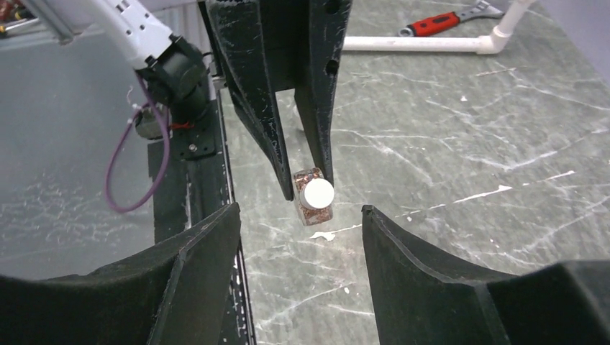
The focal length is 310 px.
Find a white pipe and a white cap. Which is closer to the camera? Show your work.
White pipe: pixel (485, 44), depth ≈ 59.0 cm
White cap: pixel (316, 197), depth ≈ 16.2 cm
Compare the depths: 16.2 < 59.0
Closer: white cap
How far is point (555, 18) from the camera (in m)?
0.649
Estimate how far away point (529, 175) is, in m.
0.501
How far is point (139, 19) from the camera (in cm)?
39.6
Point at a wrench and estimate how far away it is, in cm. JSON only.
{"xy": [441, 23], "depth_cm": 63.2}
